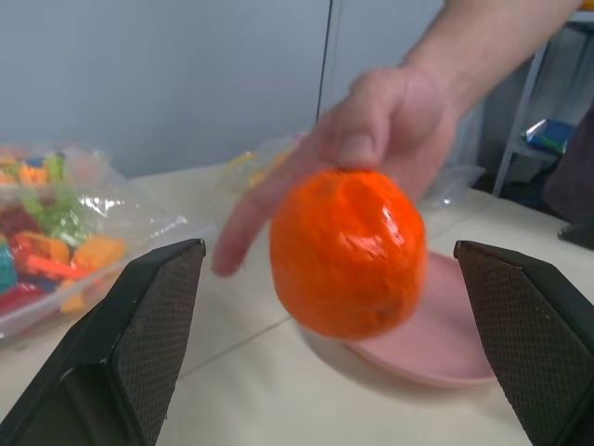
Input: Along the viewing direction, how far away is the fruit? A rough figure will do.
Output: 100 mm
Input: What's the minimum gripper opening that fits around the fruit? A rough figure will do.
Output: 47 mm
